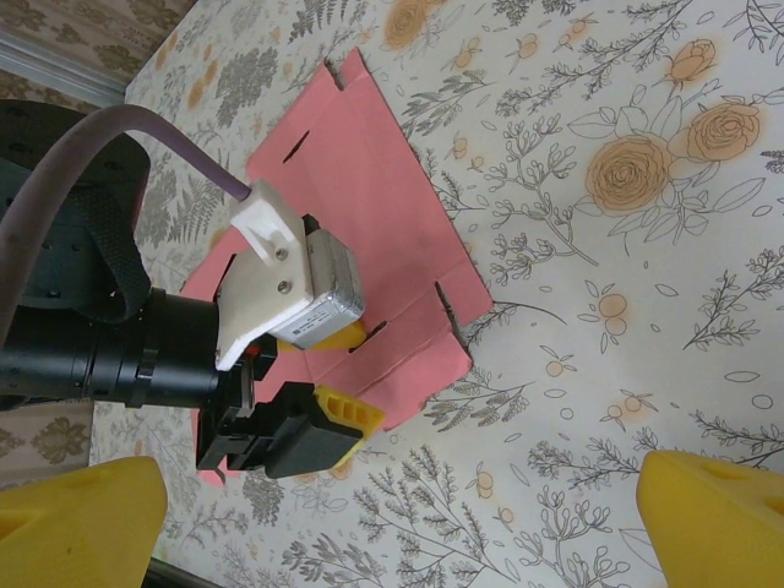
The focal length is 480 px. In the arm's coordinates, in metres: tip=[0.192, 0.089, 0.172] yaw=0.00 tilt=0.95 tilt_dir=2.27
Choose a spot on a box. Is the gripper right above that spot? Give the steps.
Box: pixel (355, 184)
Spot straight below the gripper: (647, 432)
Gap right in the picture ≈ -0.181 m
Gap up in the picture ≈ 0.179 m
Picture right, in the arm's axes = (cos(yaw), sin(yaw)) = (cos(0.00), sin(0.00)) = (1.000, 0.000)
Picture up, in the arm's axes = (-sin(yaw), cos(yaw)) = (0.000, 1.000)
Move = gap right × picture right + gap up × picture up = -0.181 × (1.000, 0.000) + 0.179 × (0.000, 1.000) = (-0.181, 0.179) m
New position = tip + move = (0.192, 0.089) + (-0.181, 0.179) = (0.011, 0.268) m
Distance to move = √((-0.181)² + 0.179²) = 0.255 m
Lined up (within 0.02 m)? 0.255 ≥ 0.02, so no
